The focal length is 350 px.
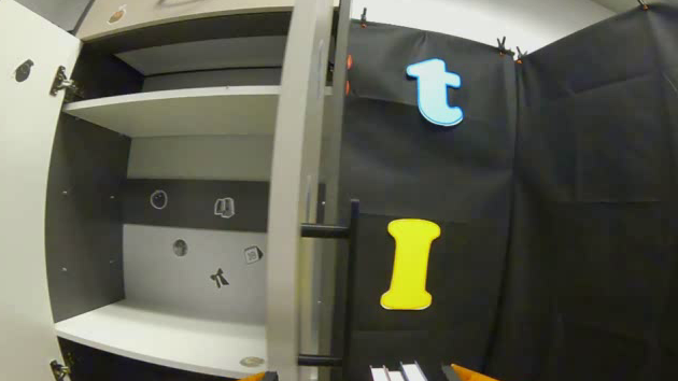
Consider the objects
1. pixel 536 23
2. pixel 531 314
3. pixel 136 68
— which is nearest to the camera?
pixel 136 68

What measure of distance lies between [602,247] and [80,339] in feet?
4.038

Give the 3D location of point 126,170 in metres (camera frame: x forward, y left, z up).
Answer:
(0.738, 0.526, 0.067)

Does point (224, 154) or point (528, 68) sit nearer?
point (224, 154)

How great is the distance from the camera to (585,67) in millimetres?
822

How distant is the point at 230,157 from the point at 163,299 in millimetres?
421

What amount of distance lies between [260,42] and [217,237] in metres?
0.481

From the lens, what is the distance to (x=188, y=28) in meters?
0.514

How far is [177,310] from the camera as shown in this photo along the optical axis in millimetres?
694

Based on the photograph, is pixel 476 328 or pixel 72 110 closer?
pixel 72 110

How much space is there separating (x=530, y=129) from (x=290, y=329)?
1241 mm

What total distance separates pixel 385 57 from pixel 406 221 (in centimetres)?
67.5

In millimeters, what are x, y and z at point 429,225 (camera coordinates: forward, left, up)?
(1122, -305, -131)

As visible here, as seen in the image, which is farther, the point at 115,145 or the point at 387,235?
the point at 387,235

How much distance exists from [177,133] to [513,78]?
123.9 cm

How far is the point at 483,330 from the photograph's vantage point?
3.665ft

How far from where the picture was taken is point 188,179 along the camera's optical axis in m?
0.748

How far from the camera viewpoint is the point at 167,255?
729 millimetres

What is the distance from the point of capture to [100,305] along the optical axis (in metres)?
0.610

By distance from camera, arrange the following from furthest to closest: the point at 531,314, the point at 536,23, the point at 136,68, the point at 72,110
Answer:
the point at 536,23 → the point at 531,314 → the point at 136,68 → the point at 72,110

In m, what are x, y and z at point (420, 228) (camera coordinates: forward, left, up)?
(1.117, -0.271, -0.142)

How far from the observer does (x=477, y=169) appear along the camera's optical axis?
1164 millimetres

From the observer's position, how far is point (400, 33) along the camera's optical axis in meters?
1.201
